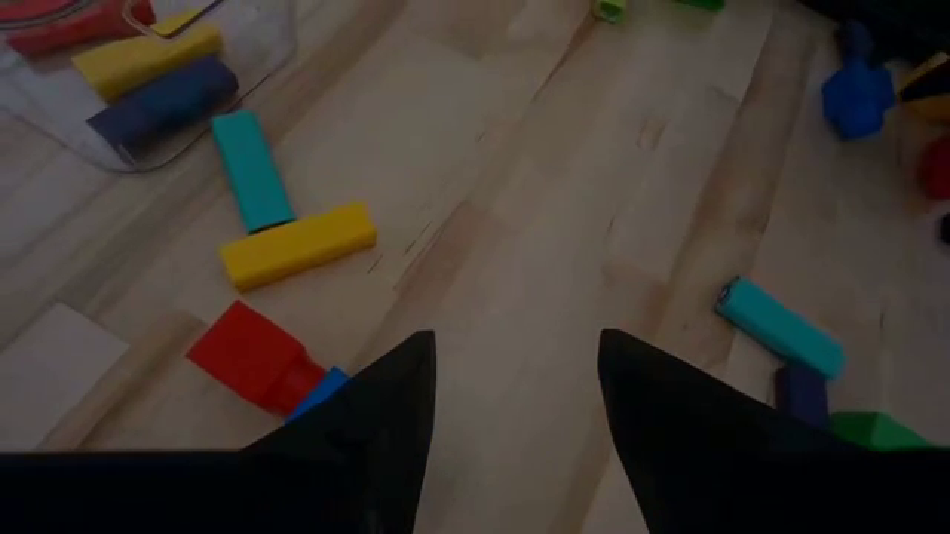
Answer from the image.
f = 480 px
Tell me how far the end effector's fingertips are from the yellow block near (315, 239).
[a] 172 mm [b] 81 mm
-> a
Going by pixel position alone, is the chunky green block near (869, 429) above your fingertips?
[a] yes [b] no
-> b
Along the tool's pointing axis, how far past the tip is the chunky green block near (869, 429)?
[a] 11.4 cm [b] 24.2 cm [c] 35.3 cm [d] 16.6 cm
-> a
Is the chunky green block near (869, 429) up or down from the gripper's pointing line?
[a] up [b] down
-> b
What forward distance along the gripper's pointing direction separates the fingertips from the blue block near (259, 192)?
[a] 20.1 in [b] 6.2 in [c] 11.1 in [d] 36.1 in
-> b
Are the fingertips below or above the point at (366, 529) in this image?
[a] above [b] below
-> a
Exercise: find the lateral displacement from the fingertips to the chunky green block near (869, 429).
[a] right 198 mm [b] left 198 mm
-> a
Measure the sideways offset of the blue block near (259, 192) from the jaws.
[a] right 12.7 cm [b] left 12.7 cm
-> b
